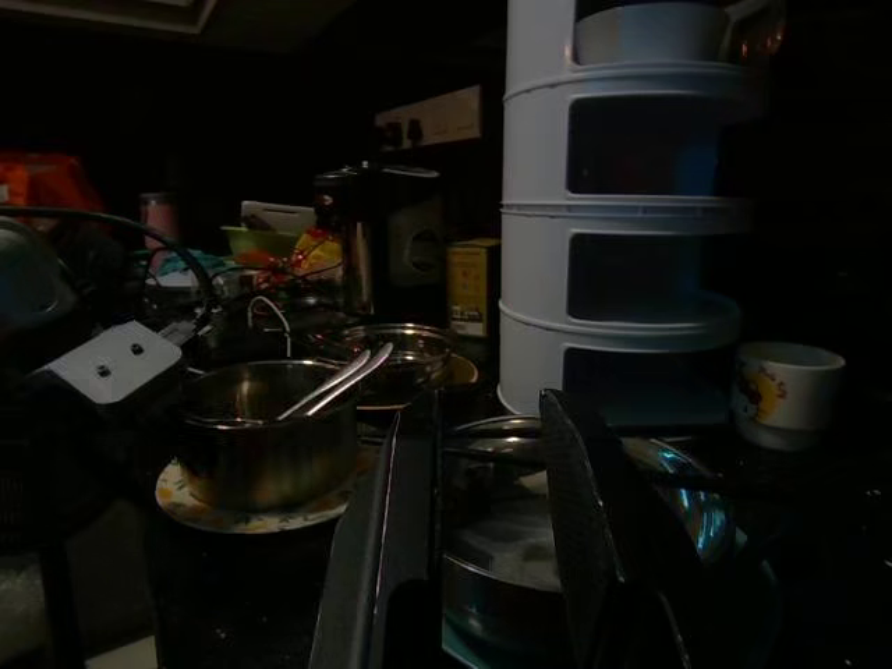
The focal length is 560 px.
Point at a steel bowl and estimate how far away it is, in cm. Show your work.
Location: (271, 463)
Edges: (182, 439), (355, 432)
Size in the image = sqrt((355 - 182)**2 + (439 - 432)**2) = 173 px
Real size ~ 12.2 cm
Distance from the camera = focal length * real size / size in the image = 560 * 12.2 / 173 = 39.5 cm
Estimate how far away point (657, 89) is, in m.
0.42
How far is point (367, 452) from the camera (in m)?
0.48
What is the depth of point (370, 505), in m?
0.08
